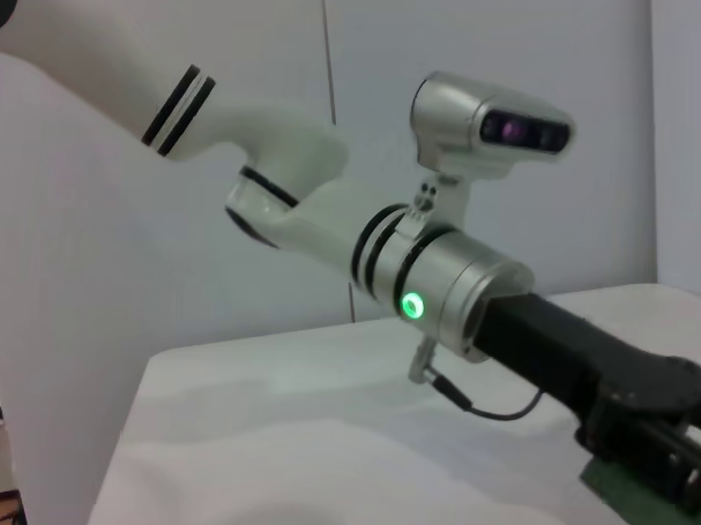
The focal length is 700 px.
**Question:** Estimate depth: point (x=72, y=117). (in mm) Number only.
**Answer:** 673

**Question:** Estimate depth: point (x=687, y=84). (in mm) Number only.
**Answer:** 729

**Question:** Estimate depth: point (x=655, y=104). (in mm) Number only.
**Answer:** 781

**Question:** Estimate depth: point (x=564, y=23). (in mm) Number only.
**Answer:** 748

